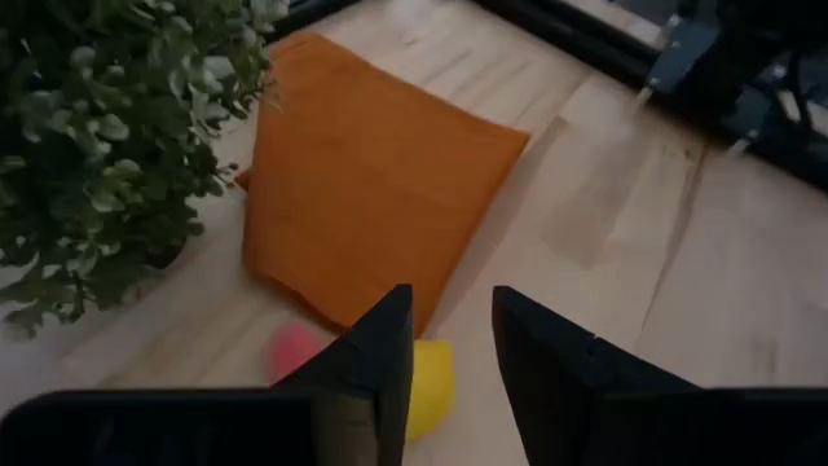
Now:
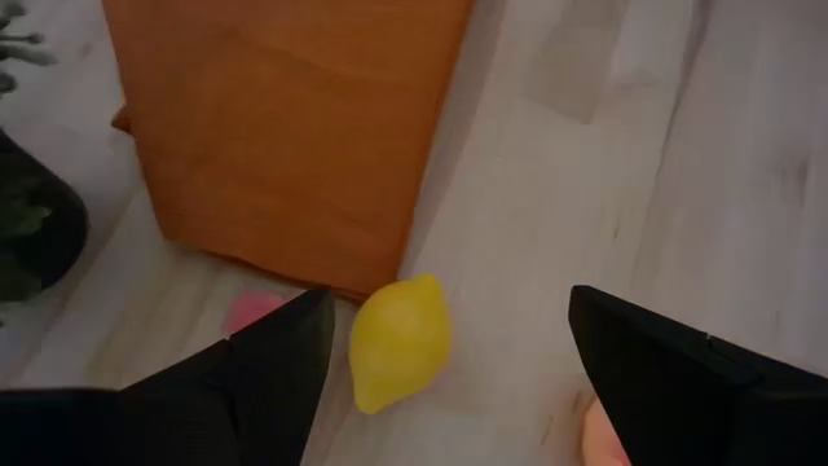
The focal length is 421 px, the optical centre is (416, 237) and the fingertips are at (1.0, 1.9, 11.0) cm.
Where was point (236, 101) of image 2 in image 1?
[325, 187]
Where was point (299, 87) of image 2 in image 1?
[373, 188]
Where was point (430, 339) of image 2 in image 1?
[438, 392]
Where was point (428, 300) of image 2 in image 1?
[442, 361]
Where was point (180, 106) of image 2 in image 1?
[286, 180]
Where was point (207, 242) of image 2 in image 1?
[276, 275]
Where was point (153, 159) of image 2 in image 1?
[256, 208]
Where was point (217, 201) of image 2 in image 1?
[291, 248]
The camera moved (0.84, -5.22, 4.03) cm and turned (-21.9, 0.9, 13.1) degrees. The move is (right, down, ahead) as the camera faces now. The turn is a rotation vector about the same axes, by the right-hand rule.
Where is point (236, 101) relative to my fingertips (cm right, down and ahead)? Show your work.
In image 1: (325, 187)
Lens distortion: small
Without the rotation = (325, 187) rotated by (21.9, -0.9, -13.1) degrees = (277, 35)
Disparity in y = 35 - 101 = -66 px
Pixels from centre = 35 - 237 = -202 px
Depth = (focal length · move down - pixels from centre · move ahead) / disparity = (421 · (-5.22) - (-202) · 4.03) / (-66) = (-2197.62 - (-814.06)) / (-66) = -1383.56 / (-66) = 21.0 cm
Right of the camera = (x - centre x) · depth / focal length = (236 - 416) · 21.0 / 421 = -9.0 cm
Down from the camera = (y - centre y) · depth / focal length = (101 - 237) · 21.0 / 421 = -6.8 cm
From the fingertips = (right, down, depth) - fingertips = (-9.0, -6.8, 21.0) - (1.0, 1.9, 11.0) = (-10.0, -8.7, 10.0) cm
Between the fingers? no
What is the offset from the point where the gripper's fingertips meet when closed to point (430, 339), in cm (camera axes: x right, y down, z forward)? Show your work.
In image 1: (438, 392)
Lens distortion: small
Without the rotation = (438, 392) rotated by (21.9, -0.9, -13.1) degrees = (445, 218)
Disparity in y = 218 - 339 = -121 px
Pixels from centre = 218 - 237 = -19 px
Depth = (focal length · move down - pixels from centre · move ahead) / disparity = (421 · (-5.22) - (-19) · 4.03) / (-121) = (-2197.62 - (-76.57)) / (-121) = -2121.05 / (-121) = 17.5 cm
Right of the camera = (x - centre x) · depth / focal length = (430 - 416) · 17.5 / 421 = 0.6 cm
Down from the camera = (y - centre y) · depth / focal length = (339 - 237) · 17.5 / 421 = 4.2 cm
From the fingertips = (right, down, depth) - fingertips = (0.6, 4.2, 17.5) - (1.0, 1.9, 11.0) = (-0.4, 2.3, 6.5) cm
Between the fingers? no
